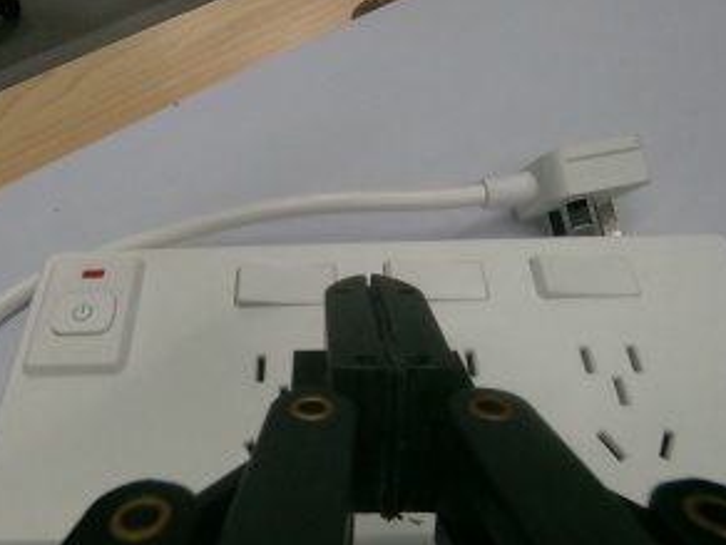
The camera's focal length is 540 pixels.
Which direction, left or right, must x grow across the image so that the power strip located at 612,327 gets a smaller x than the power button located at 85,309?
Left
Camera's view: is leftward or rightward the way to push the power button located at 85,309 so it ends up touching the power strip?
Rightward
